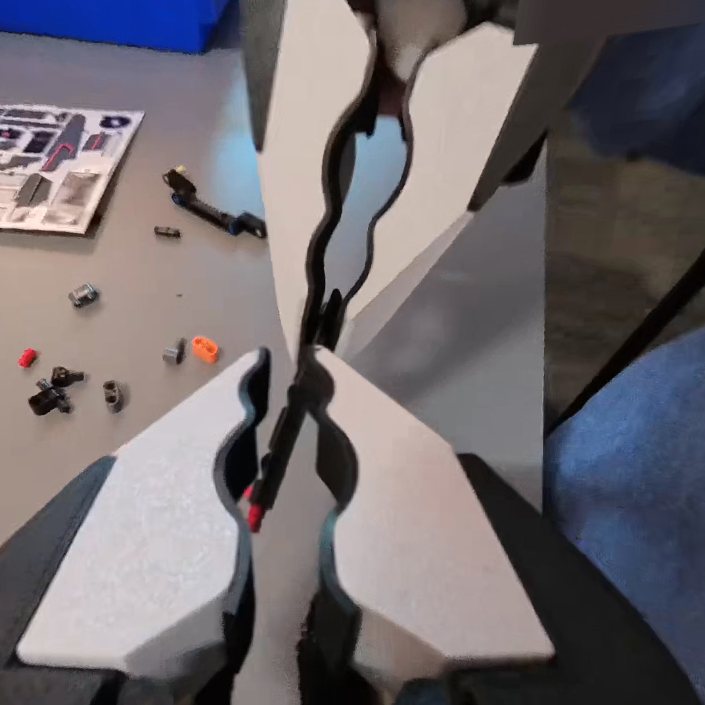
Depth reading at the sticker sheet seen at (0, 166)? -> Approximately 354 millimetres.
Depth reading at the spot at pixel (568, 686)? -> Approximately 60 millimetres.
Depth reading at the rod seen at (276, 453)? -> Approximately 159 millimetres.
